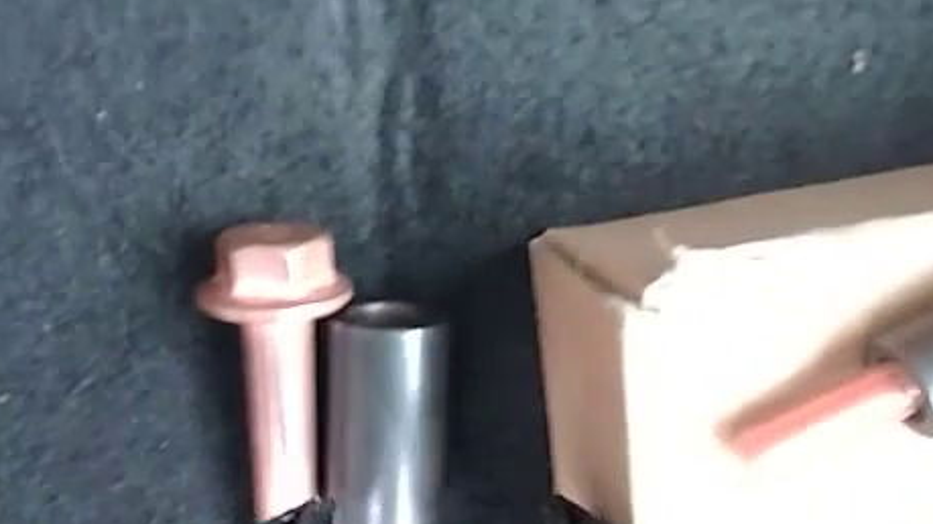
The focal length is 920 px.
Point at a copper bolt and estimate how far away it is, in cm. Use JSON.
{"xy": [277, 283], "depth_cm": 14.0}
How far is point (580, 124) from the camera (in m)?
0.149
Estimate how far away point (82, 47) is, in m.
0.130
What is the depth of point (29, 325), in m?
0.141
